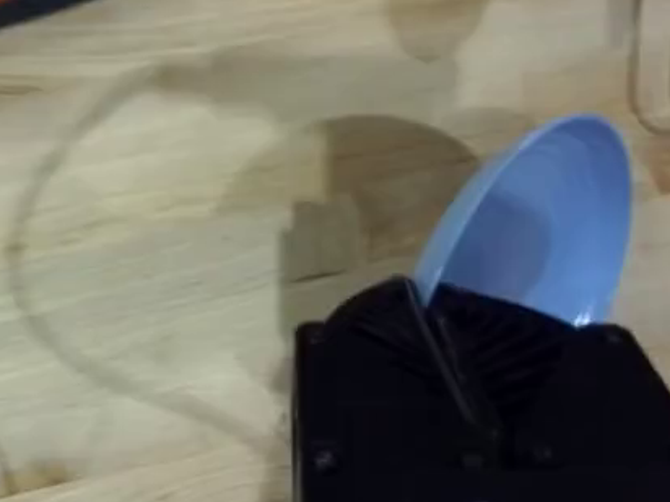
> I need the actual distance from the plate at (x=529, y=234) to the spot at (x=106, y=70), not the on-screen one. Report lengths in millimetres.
Just about 242 millimetres.
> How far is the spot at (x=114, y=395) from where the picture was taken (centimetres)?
I'd estimate 34.6 centimetres.
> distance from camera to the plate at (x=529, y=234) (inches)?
The plate at (x=529, y=234) sits about 9.6 inches away.
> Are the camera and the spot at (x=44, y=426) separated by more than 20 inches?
No.
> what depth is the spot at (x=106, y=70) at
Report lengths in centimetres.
Roughly 32.7 centimetres from the viewpoint.
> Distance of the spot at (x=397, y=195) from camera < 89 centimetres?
Yes.
